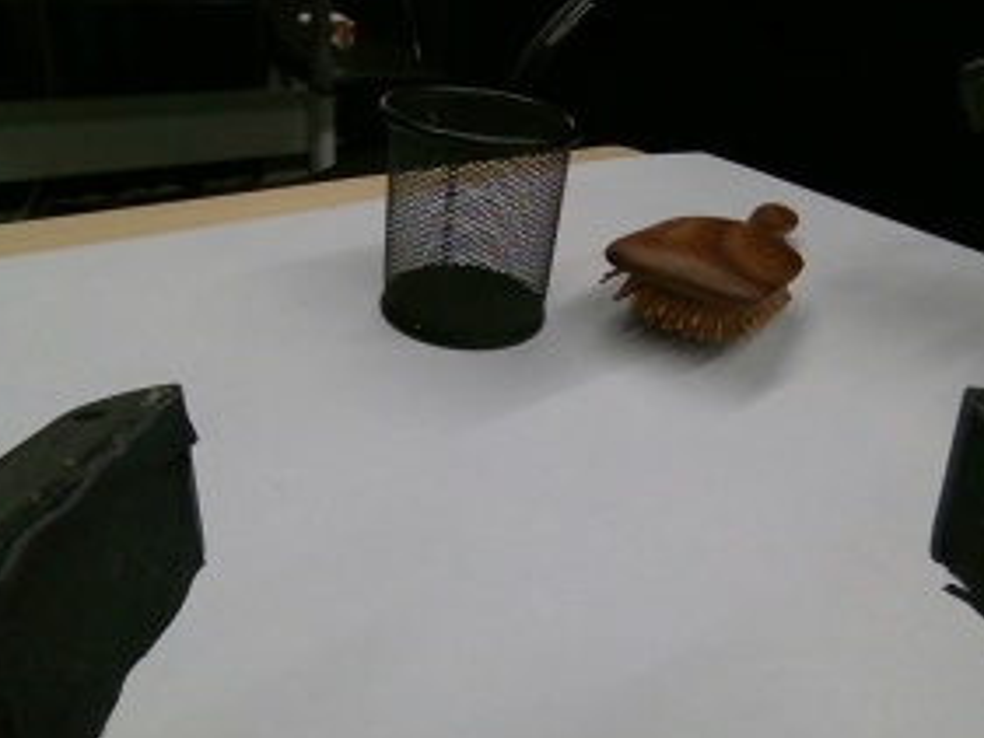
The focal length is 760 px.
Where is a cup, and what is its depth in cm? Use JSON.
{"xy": [477, 141], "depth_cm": 29.9}
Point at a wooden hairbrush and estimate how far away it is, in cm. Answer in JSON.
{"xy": [712, 267], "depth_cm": 34.5}
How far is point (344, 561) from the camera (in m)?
0.24
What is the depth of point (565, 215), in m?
0.53
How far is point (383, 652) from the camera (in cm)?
21.1
